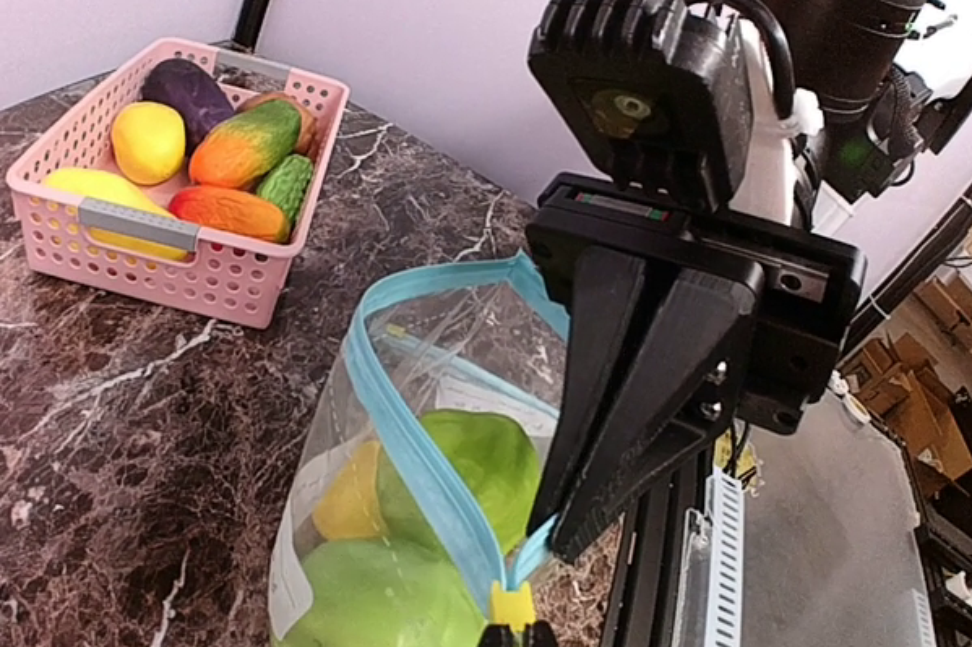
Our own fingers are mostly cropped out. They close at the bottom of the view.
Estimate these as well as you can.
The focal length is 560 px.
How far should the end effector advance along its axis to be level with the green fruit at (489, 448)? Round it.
Approx. 11 centimetres.
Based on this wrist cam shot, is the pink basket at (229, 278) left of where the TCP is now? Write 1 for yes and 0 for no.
1
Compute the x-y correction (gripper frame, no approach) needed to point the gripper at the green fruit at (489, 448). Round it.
The gripper should go 1 centimetre to the left and 3 centimetres down.
